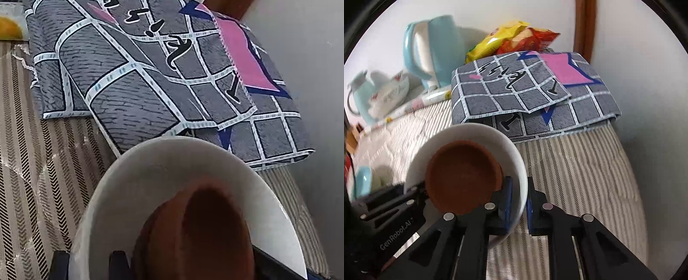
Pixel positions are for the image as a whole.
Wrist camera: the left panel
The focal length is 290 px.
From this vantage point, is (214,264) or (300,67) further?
(300,67)

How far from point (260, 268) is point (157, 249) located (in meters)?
0.065

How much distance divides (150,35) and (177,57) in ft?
0.092

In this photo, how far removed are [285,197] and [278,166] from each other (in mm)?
39

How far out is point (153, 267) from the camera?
0.338 feet

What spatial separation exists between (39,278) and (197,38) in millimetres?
229

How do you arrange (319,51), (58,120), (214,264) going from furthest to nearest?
(319,51), (58,120), (214,264)

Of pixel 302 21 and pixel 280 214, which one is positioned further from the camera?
pixel 302 21

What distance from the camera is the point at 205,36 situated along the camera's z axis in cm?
25.9

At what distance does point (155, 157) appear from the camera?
13.1cm

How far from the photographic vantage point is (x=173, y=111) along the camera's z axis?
14.5 cm

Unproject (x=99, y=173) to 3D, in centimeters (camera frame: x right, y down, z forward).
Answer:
(-4.4, 2.0, 17.2)

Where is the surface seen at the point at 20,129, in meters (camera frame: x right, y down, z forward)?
(-0.092, -0.009, 0.163)

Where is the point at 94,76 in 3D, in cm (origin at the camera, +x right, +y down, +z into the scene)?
(-4.0, -3.4, 14.8)

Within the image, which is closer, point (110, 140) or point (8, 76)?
point (110, 140)

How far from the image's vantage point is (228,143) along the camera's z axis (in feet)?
0.819

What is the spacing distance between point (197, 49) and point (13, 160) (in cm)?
18.3

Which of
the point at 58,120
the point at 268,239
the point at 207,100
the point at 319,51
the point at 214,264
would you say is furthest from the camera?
the point at 319,51

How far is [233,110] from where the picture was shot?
0.812 ft

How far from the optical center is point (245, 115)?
9.92 inches

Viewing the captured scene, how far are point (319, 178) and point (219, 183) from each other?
34.2cm

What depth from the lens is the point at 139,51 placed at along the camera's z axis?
0.611 feet

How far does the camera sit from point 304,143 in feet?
0.918
